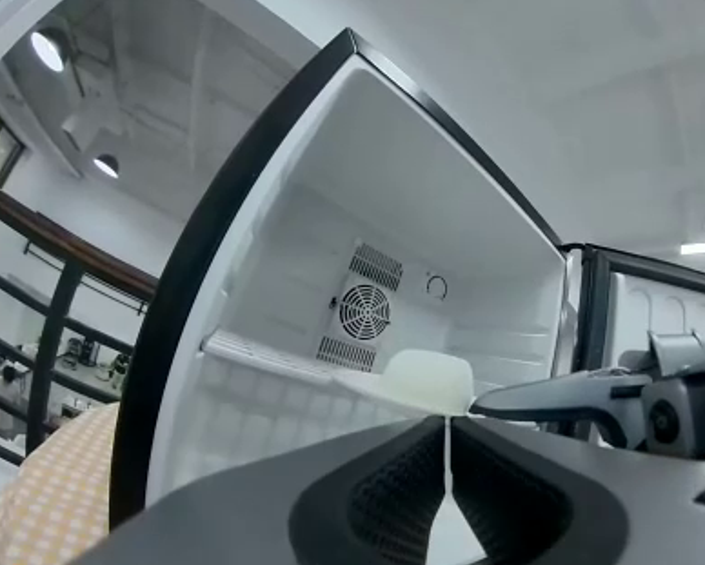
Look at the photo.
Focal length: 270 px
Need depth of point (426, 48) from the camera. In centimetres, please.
152.1
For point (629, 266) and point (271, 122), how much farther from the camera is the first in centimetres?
8.3
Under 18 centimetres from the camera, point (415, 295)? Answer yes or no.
No
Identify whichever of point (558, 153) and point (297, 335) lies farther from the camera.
point (558, 153)
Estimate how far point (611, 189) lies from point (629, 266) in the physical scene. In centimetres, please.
341.0
